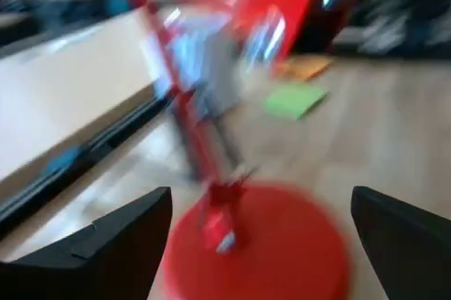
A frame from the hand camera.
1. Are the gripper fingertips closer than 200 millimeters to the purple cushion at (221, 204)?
I can't tell, because I don't see any purple cushion.
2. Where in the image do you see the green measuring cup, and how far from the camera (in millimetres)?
I'd need a view that shows the green measuring cup, and this one doesn't.
